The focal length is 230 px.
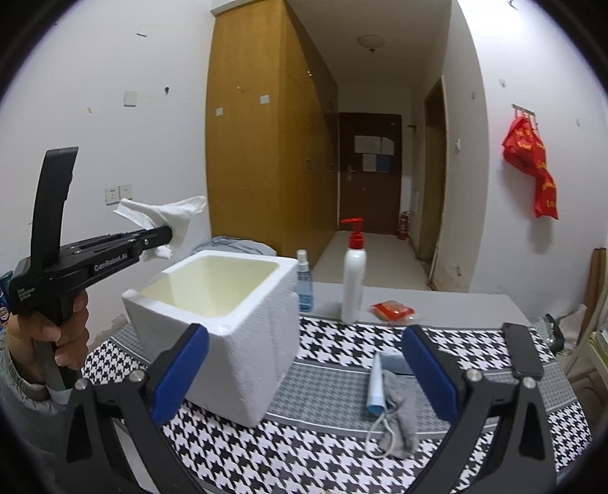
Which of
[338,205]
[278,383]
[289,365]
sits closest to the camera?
[278,383]

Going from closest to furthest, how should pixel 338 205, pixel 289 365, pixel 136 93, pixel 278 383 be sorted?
pixel 278 383 < pixel 289 365 < pixel 136 93 < pixel 338 205

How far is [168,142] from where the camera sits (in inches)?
44.54

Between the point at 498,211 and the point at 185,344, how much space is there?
1.51 meters

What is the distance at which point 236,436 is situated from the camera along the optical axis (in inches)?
8.47

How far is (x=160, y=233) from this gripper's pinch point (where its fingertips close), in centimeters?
17.6

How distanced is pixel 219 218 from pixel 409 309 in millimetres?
1542

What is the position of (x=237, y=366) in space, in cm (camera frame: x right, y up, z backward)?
(-5.9, -9.5, -18.5)

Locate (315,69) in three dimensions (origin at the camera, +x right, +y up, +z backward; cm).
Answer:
(11.8, 199.9, -185.9)

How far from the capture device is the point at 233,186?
1520mm

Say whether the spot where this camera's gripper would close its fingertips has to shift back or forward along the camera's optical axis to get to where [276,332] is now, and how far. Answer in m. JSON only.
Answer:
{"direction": "forward", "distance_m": 0.137}

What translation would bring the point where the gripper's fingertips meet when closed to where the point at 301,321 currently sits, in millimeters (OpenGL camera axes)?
(-7, -89, -322)

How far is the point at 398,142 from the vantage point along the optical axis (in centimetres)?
322.2

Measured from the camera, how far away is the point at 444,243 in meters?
1.77

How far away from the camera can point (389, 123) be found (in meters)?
3.15

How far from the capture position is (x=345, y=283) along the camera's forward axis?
41.2cm

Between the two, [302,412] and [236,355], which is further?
[302,412]

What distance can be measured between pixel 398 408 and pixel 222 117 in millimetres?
1769

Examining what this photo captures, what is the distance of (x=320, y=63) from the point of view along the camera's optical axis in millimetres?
2032

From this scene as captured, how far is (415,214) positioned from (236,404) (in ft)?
11.10

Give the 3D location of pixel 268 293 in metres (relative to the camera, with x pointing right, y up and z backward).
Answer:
(-0.037, -0.036, -0.237)

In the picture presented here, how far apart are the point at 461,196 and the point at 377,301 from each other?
141.4 cm

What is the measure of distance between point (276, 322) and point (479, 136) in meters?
1.55

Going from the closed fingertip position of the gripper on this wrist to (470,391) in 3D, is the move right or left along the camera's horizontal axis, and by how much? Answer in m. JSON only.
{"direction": "right", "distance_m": 0.057}

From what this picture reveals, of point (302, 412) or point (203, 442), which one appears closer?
point (203, 442)

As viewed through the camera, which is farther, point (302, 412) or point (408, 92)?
point (408, 92)

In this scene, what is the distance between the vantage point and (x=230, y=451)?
193 mm
